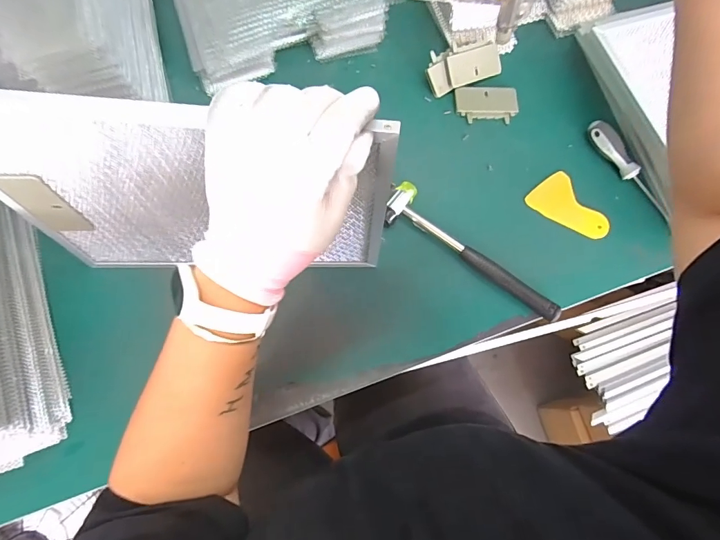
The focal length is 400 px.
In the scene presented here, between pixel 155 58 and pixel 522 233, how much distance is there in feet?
1.76

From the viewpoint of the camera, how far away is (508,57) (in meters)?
0.59

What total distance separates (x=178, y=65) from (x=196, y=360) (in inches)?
18.76

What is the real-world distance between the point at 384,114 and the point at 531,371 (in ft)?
3.05

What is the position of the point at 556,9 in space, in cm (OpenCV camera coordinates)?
(28.5, -37.8, 58.6)

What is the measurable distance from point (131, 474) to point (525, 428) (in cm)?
116.7

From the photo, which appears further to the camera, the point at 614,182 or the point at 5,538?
the point at 5,538

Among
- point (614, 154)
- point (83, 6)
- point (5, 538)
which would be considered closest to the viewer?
point (83, 6)

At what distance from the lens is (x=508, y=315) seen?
480mm

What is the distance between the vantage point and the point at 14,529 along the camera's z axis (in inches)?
30.41

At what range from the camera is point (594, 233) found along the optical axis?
0.52 meters

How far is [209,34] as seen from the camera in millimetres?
531

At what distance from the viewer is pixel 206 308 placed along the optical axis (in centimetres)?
26.6

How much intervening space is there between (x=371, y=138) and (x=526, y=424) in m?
1.20

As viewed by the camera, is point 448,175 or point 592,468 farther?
point 448,175

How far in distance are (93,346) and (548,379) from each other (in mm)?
1126

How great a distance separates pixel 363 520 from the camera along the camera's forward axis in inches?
9.93

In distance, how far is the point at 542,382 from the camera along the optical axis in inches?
46.30

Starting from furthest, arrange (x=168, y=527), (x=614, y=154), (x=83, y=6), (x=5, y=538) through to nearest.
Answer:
(x=5, y=538) → (x=614, y=154) → (x=83, y=6) → (x=168, y=527)

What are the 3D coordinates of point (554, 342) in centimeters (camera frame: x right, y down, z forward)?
(54.8, 20.5, 113.8)

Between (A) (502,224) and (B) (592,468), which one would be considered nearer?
(B) (592,468)

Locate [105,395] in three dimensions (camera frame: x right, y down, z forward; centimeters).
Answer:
(-29.1, 14.3, 46.1)

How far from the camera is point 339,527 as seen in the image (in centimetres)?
25.3
